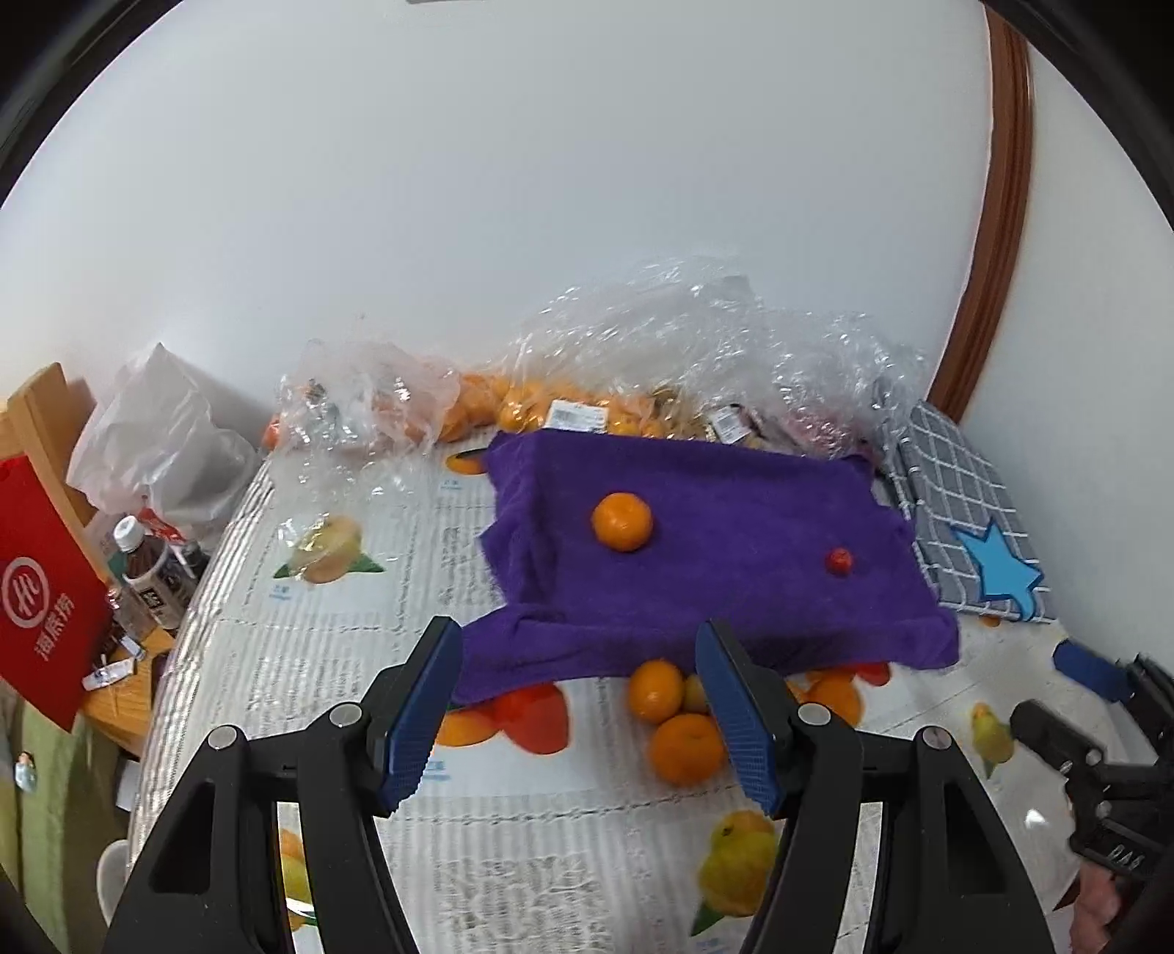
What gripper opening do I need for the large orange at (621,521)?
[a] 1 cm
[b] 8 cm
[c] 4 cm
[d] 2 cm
c
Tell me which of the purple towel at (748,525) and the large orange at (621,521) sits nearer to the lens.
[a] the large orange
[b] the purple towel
a
